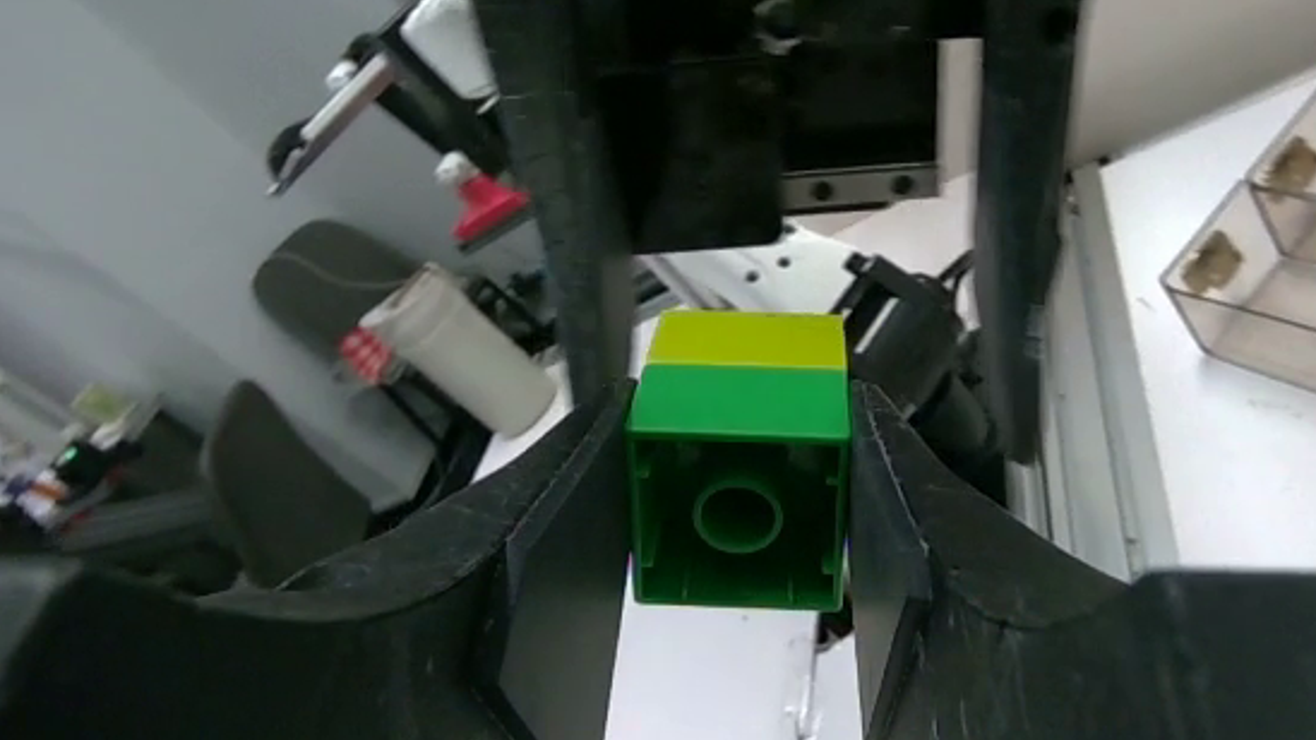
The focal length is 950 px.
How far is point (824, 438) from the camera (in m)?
0.129
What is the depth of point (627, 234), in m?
0.198
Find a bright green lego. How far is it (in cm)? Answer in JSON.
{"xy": [743, 419], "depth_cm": 13.3}
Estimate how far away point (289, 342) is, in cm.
242.5
